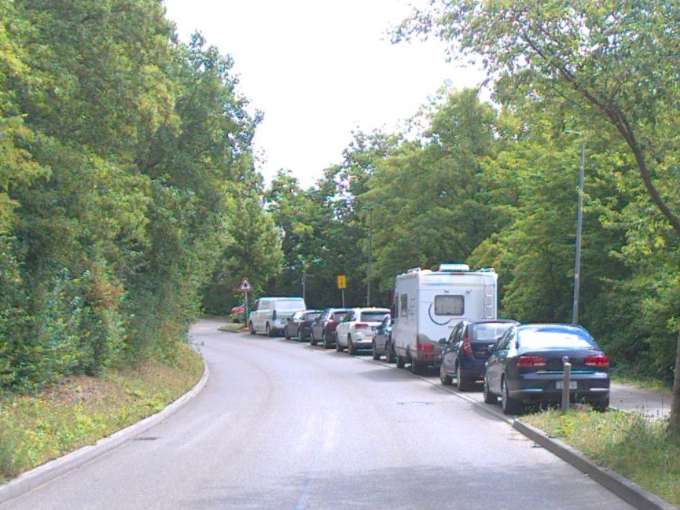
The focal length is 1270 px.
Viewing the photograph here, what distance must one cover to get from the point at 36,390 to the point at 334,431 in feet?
15.2

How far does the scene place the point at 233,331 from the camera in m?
73.4

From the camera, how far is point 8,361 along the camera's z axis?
18.3 metres

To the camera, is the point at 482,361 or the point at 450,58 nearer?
the point at 450,58

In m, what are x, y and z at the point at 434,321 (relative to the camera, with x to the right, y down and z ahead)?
(2.54, 1.69, 34.21)

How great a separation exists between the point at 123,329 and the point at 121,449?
1131 centimetres

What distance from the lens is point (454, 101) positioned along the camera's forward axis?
6089 centimetres

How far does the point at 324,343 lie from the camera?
180ft

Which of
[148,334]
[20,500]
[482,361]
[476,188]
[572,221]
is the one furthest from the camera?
[476,188]

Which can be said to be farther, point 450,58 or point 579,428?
point 579,428

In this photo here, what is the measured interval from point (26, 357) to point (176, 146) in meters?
10.3

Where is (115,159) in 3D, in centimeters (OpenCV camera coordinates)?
(-430, -175, 2521)

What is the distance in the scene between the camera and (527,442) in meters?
16.6

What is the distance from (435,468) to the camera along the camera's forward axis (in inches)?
544

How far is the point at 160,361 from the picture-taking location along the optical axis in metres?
33.2

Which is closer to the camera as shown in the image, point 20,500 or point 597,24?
point 20,500

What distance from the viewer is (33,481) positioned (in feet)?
39.7

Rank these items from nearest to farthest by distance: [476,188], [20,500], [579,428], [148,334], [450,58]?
1. [20,500]
2. [450,58]
3. [579,428]
4. [148,334]
5. [476,188]

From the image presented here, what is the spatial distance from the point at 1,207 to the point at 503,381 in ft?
31.2

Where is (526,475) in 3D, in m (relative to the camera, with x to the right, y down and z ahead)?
(1.94, 2.20, 13.07)

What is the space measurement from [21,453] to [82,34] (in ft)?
26.0

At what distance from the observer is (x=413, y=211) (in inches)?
2385

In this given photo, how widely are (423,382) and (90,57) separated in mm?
14163
